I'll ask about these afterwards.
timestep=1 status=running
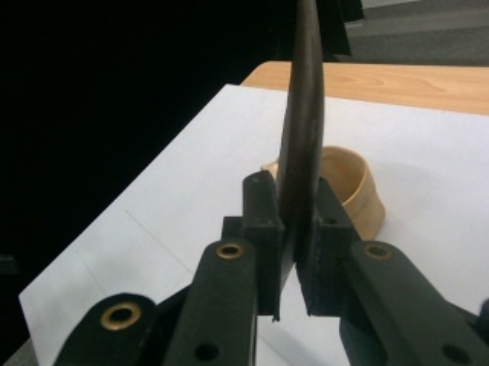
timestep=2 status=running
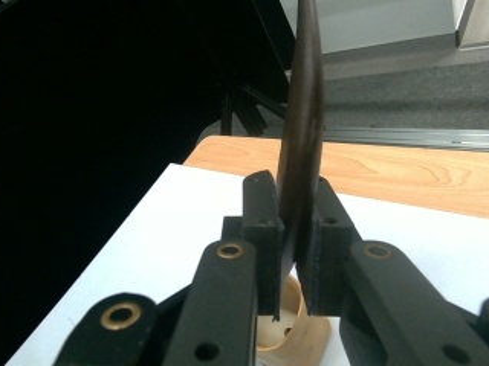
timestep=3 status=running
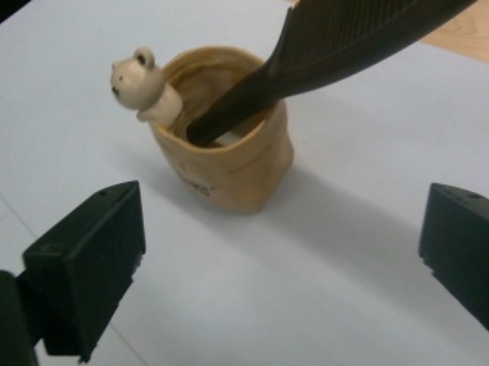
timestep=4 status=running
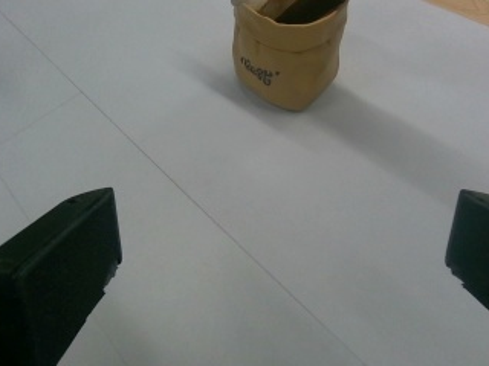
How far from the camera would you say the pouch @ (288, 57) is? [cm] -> 22 centimeters
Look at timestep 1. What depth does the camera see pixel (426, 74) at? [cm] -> 43 centimeters
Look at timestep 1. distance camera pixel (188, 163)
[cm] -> 53 centimeters
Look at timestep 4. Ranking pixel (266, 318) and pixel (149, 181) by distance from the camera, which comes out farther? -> pixel (149, 181)
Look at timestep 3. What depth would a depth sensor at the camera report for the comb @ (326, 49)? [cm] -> 11 centimeters
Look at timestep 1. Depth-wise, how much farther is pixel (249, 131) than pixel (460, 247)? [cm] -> 25 centimeters
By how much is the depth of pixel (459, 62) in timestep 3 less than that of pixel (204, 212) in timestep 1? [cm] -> 20 centimeters
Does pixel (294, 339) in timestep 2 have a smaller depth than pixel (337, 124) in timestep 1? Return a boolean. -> true
